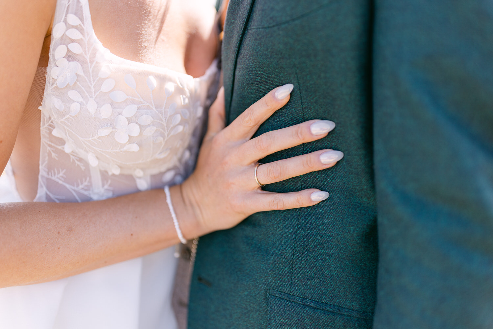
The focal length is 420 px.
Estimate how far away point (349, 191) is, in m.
0.325
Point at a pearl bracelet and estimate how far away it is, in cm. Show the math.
Pixel: (174, 215)
Edges: (164, 186), (184, 244)
Apparent size = √((184 - 164)² + (244 - 186)²) = 61 px
Physical size ≈ 6.0 cm
Distance = focal length · physical size / apparent size = 420 · 6.0 / 61 = 41.3 cm
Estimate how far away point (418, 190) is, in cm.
27.5
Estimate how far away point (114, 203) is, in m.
0.389
